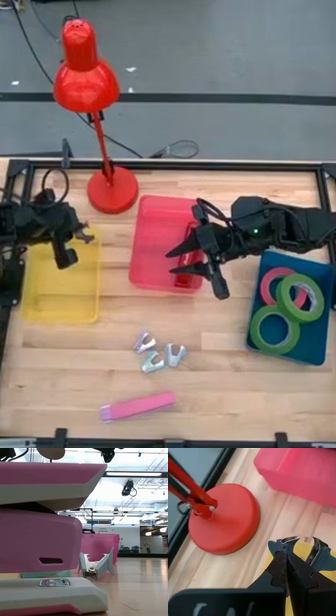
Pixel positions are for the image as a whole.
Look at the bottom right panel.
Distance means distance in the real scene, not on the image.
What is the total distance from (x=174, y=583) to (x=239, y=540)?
147 mm

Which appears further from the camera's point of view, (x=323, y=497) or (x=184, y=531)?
(x=184, y=531)

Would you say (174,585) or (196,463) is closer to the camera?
(174,585)

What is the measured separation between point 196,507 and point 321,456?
25.8cm

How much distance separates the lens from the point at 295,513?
26.6cm

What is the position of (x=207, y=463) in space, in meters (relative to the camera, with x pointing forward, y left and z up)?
(0.377, 0.104, 0.164)

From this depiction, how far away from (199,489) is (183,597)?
0.223 meters

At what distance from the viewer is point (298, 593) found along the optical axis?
0.068 meters

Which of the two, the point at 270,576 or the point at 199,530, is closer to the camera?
the point at 270,576

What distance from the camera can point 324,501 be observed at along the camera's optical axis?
24.3 cm

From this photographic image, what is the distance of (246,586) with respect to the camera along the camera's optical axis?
0.244 m

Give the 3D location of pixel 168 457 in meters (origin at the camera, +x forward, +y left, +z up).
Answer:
(0.189, 0.095, 0.086)

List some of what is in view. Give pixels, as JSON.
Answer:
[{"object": "small dark stapler remover", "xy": [320, 551]}]

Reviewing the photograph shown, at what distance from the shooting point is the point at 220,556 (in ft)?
0.927

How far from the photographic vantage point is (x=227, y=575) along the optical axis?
26.1 centimetres

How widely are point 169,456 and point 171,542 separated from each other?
0.179 metres

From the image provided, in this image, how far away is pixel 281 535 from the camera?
26.0 cm

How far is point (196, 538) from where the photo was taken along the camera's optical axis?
0.275 meters
